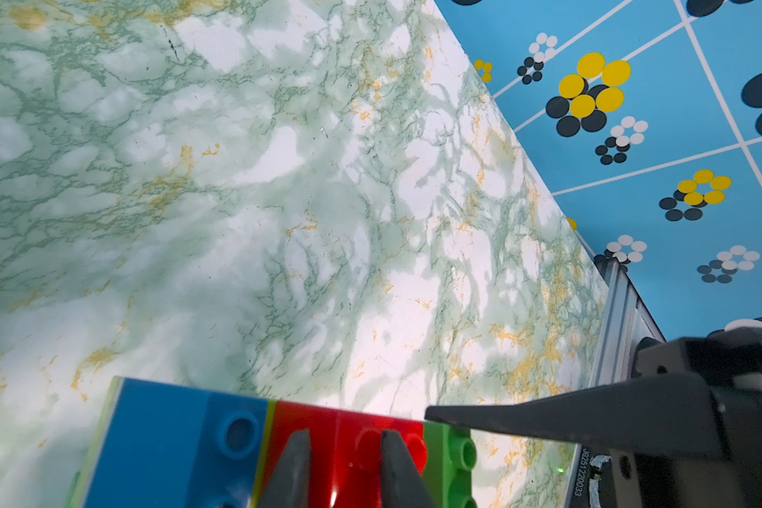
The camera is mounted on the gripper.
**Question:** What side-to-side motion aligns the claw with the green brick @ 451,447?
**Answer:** Right by 39 millimeters

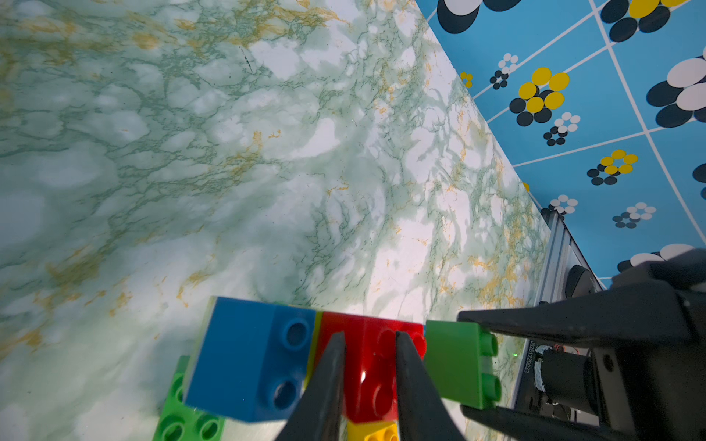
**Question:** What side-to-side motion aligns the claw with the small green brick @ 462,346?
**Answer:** Right by 46 millimeters

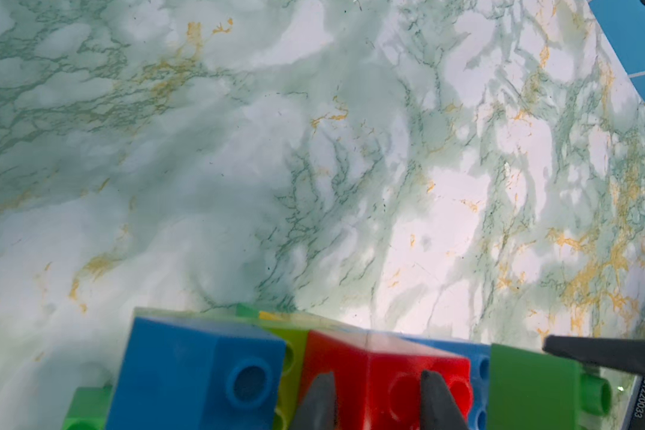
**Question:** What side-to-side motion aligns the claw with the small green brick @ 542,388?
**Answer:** Right by 51 millimeters

